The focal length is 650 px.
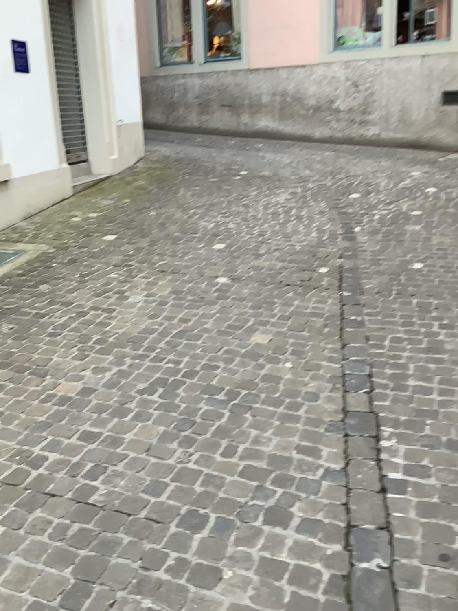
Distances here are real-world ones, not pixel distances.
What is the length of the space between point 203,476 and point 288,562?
1.68 ft

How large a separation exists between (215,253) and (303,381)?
208 cm

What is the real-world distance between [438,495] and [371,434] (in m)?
0.44

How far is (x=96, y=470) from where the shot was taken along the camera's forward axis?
96.8 inches

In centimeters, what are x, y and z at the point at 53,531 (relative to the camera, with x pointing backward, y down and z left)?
(-215, 74, 57)

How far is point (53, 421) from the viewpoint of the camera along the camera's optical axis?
279 centimetres

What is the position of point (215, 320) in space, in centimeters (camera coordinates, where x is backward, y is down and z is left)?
(-377, 9, 8)

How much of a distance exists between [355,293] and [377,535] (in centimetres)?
219

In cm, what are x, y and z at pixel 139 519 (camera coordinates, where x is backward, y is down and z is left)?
(-220, 72, 30)

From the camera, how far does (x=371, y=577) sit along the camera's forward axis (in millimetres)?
1952

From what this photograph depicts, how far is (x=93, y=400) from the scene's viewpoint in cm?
294

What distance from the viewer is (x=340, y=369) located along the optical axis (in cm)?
319

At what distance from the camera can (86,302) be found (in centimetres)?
408

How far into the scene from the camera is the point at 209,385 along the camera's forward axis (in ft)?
10.0

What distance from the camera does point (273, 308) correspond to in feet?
12.9

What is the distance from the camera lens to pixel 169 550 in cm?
207

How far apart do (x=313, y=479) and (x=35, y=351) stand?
1724mm
